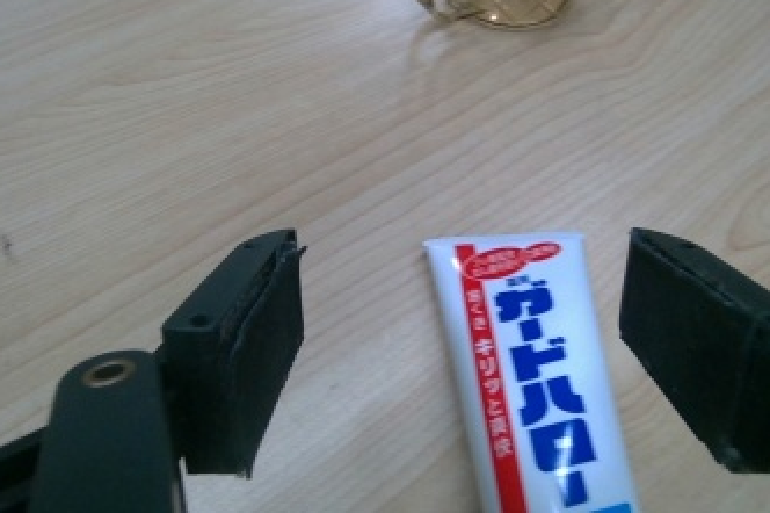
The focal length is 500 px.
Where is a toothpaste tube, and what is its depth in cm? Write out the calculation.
Position in the image: (511, 279)
Endpoints: (460, 391), (603, 361)
Size in the image = sqrt((603 - 460)^2 + (391 - 361)^2) = 146 px
Physical size ≈ 4.7 cm
Distance = focal length * physical size / size in the image = 500 * 4.7 / 146 = 16.1 cm
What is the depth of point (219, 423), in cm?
7.0
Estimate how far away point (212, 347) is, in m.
0.07
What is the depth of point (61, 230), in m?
0.20
